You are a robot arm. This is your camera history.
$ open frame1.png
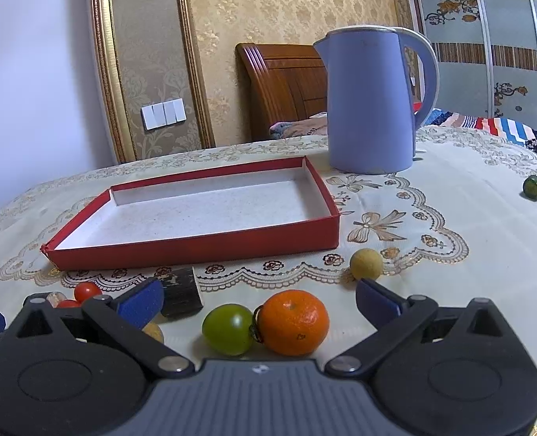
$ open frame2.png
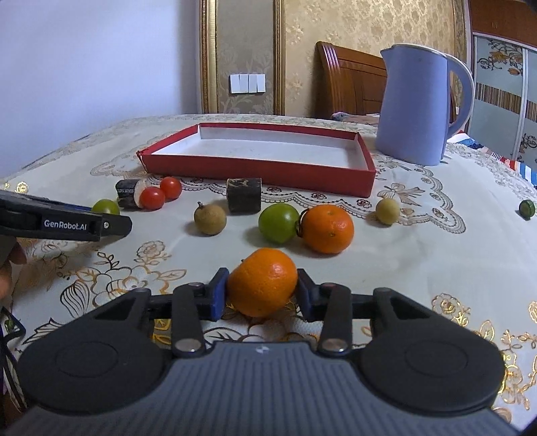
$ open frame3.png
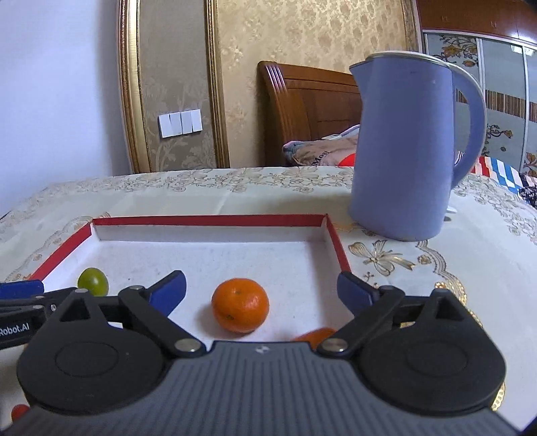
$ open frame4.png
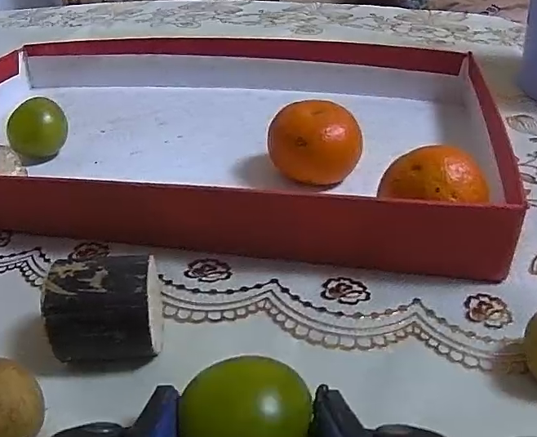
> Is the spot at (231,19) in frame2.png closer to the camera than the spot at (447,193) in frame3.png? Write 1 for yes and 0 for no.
0
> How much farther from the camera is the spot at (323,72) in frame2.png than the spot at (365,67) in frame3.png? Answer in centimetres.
96.6
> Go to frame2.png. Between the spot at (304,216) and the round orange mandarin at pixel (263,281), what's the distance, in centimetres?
10.2
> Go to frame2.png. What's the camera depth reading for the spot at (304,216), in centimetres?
20.6
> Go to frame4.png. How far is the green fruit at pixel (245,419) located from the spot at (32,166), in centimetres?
24.2
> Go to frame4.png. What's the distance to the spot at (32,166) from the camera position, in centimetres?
32.1
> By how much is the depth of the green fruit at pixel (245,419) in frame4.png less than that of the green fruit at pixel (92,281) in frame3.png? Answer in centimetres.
6.9
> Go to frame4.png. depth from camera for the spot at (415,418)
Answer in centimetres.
17.2
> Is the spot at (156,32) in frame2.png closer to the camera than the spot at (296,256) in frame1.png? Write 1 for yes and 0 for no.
0
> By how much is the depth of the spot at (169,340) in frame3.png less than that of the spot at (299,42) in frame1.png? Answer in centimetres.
139.8
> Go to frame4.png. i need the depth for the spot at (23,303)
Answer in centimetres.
22.1
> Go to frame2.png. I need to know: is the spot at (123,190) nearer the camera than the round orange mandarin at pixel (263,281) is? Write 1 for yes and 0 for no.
0
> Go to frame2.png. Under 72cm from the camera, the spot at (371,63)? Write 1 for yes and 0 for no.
0
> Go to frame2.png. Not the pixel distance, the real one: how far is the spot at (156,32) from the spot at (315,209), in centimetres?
115.4
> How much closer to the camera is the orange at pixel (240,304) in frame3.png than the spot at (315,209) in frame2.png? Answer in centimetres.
3.3
